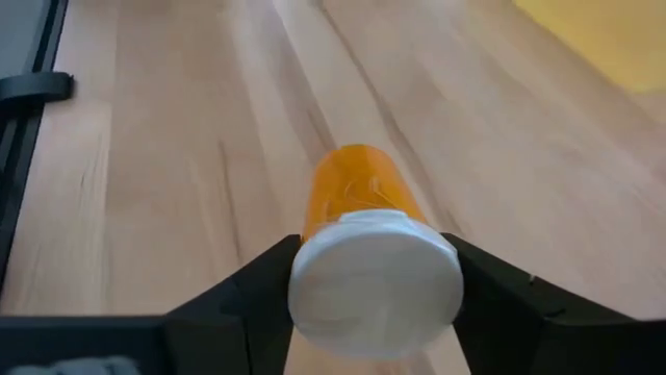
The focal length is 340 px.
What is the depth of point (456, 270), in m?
0.082
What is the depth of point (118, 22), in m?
0.299
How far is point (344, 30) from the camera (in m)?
0.301
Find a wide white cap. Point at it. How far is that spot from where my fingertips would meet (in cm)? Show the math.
Where the fingertips would meet: at (366, 247), depth: about 10.9 cm
Wide white cap: at (376, 284), depth: about 8.2 cm
Ahead = object depth - fingertip depth = 8.2 - 10.9 = -2.7 cm
Right of the fingertips: about 0.0 cm
Down from the fingertips: about 0.5 cm
Straight-line distance = sqrt(ahead^2 + right^2 + down^2) = sqrt((-2.7)^2 + 0.0^2 + 0.5^2) = 2.7 cm
